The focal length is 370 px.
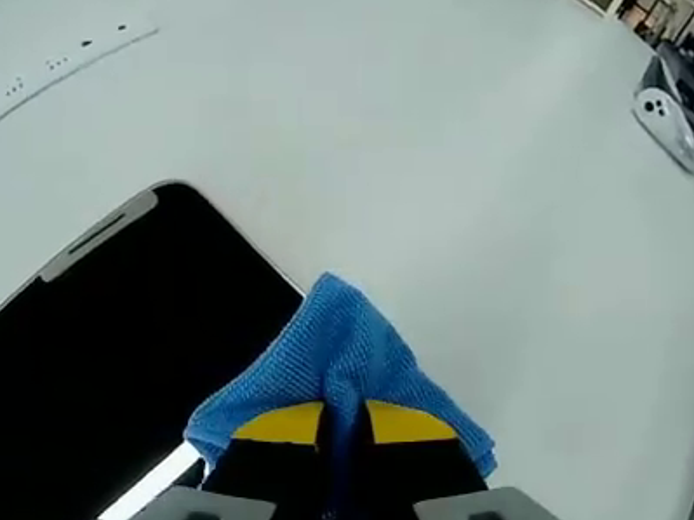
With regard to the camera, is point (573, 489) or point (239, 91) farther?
point (239, 91)

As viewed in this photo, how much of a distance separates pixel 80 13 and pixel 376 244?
1.197ft

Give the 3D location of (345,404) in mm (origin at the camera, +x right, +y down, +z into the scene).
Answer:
(0, 46, 111)

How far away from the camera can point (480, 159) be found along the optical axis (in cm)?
22.5

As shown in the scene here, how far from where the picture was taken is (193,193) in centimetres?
15.9

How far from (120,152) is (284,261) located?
11.3 cm

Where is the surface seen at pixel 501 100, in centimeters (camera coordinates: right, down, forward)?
(13.3, -13.4, 27.1)

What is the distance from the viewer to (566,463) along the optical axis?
0.469 feet

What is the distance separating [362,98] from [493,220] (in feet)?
0.377

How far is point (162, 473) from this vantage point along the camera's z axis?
0.345 feet

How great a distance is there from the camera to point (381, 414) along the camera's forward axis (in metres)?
0.098

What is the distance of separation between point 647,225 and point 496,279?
21.3 cm

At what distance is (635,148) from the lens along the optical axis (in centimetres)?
32.0

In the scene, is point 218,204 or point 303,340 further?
point 218,204

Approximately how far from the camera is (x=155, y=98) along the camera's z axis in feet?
0.627

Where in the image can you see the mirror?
[87,390]

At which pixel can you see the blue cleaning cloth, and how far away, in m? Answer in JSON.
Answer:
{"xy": [340, 364], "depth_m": 0.118}

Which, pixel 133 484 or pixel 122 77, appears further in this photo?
pixel 122 77

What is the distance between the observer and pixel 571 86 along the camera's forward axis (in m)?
0.340
